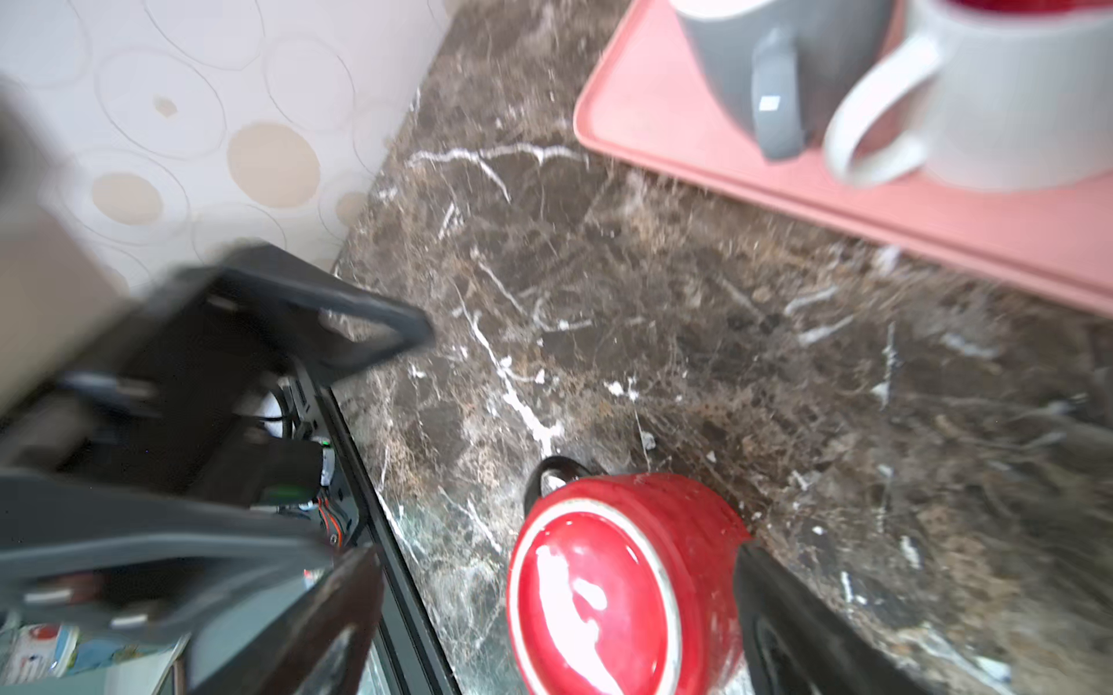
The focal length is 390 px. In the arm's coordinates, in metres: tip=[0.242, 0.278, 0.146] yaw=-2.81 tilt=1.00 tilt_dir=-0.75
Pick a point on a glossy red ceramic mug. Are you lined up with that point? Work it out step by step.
Glossy red ceramic mug: at (620, 595)
Spot straight below the gripper: (635, 547)
Gap right in the picture: about -0.007 m
Gap up in the picture: about -0.014 m
Picture right, in the arm's axes = (cos(yaw), sin(yaw)) = (cos(-2.81), sin(-2.81)) = (-0.946, -0.326)
Picture up, in the arm's axes = (-sin(yaw), cos(yaw)) = (0.326, -0.946)
Move = gap right * picture right + gap up * picture up = -0.007 * (-0.946, -0.326) + (-0.014) * (0.326, -0.946) = (0.002, 0.016) m
New position = tip + move = (0.242, 0.278) + (0.002, 0.016) = (0.244, 0.294) m
Length of the move = sqrt(0.002^2 + 0.016^2) = 0.016 m
Lined up (within 0.02 m)? 0.016 < 0.02, so yes
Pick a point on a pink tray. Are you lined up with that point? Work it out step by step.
Pink tray: at (913, 215)
Spot straight below the gripper: (635, 547)
Gap right in the picture: about 0.111 m
Gap up in the picture: about 0.125 m
Picture right, in the arm's axes = (cos(yaw), sin(yaw)) = (cos(-2.81), sin(-2.81)) = (-0.946, -0.326)
Picture up, in the arm's axes = (-sin(yaw), cos(yaw)) = (0.326, -0.946)
Move = gap right * picture right + gap up * picture up = 0.111 * (-0.946, -0.326) + 0.125 * (0.326, -0.946) = (-0.064, -0.154) m
New position = tip + move = (0.242, 0.278) + (-0.064, -0.154) = (0.178, 0.124) m
Length of the move = sqrt((-0.064)^2 + (-0.154)^2) = 0.167 m
Lined up (within 0.02 m)? 0.167 >= 0.02, so no
